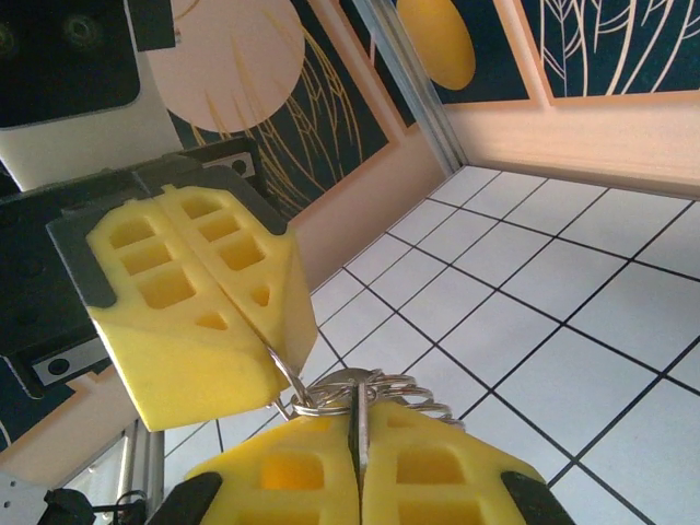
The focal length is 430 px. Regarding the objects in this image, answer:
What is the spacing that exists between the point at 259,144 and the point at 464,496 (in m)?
0.724

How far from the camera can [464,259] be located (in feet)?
1.965

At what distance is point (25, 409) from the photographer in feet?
2.306

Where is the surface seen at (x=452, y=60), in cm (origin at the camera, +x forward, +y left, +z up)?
(67.4, -16.1, 32.4)

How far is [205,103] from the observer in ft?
2.212

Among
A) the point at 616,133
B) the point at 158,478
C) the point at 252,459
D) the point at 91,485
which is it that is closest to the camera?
the point at 252,459

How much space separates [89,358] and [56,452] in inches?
30.84

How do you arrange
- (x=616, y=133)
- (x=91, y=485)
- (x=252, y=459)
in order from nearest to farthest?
(x=252, y=459), (x=616, y=133), (x=91, y=485)

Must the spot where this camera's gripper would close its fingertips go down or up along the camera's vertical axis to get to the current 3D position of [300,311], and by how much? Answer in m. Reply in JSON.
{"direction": "up", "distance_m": 0.024}

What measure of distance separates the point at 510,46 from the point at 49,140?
1.891ft

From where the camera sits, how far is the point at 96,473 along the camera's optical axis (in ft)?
2.337

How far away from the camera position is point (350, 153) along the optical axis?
30.78 inches

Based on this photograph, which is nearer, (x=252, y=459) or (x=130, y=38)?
(x=252, y=459)

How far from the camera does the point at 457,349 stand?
485 millimetres

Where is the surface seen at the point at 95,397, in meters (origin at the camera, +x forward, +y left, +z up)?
(0.739, 0.438, -0.225)

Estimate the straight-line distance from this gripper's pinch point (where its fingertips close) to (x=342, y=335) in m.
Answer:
0.537

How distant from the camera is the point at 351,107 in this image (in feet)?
2.489

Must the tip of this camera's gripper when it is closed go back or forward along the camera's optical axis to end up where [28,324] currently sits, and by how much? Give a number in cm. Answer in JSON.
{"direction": "forward", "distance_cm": 3.7}

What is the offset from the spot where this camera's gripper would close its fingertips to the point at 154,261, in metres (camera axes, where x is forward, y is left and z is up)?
(0.012, 0.050, 0.036)

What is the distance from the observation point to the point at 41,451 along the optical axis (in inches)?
28.83

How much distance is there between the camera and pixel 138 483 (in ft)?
2.048

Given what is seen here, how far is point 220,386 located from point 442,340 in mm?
443

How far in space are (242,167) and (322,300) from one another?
570 millimetres

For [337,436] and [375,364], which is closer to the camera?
[337,436]

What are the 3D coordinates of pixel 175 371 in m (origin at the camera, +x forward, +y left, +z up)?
(0.090, 0.036, -0.022)

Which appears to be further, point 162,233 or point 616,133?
point 616,133

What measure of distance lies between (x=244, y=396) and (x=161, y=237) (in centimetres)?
4.6
